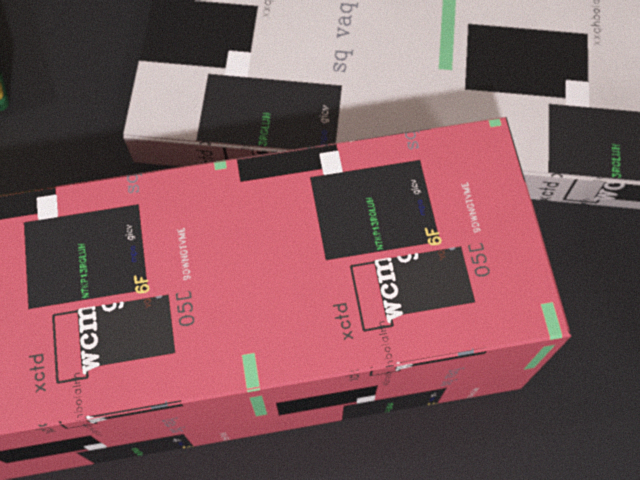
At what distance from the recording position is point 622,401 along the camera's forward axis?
0.313m

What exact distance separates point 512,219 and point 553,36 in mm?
117

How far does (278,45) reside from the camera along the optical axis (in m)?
0.346

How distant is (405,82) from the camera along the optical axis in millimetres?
339

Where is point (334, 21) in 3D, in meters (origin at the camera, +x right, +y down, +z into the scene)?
(0.006, -0.087, 0.350)

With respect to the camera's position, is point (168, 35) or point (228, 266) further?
point (168, 35)

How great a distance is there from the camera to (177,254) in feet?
0.853

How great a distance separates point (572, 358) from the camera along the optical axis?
319 mm

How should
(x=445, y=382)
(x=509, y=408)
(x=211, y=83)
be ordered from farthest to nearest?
1. (x=211, y=83)
2. (x=509, y=408)
3. (x=445, y=382)

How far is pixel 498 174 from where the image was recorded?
0.885 ft

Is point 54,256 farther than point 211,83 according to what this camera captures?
No

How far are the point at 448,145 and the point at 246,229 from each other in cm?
6.9

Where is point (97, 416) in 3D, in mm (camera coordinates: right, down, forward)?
(-62, 49, 242)

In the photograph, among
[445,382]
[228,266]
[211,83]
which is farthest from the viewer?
[211,83]

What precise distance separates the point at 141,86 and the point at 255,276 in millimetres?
118

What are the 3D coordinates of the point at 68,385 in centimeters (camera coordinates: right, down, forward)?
(-7.0, 4.1, 24.5)

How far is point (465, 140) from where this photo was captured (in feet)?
0.900

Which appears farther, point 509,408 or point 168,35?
point 168,35

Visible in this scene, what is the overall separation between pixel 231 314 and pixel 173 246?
0.028 metres

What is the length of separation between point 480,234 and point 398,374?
0.048 meters

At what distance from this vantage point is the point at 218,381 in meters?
0.245

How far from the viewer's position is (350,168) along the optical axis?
0.271 metres

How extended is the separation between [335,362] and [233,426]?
5.8 centimetres
